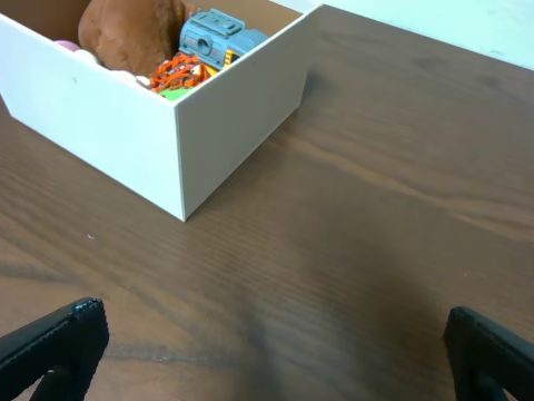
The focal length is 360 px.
Question: Determine the left-right offset of the brown plush toy from the fingertips. Tell me briefly.
Answer: Probably 0.118 m to the left.

Question: Forward distance along the approach axis, fingertips to the brown plush toy? Tell me briefly.
Answer: About 0.248 m, forward only.

Question: Measure how far the brown plush toy sits above or below the gripper's centerline in the wrist view. Tell me briefly.
Answer: Jog 0.076 m up.

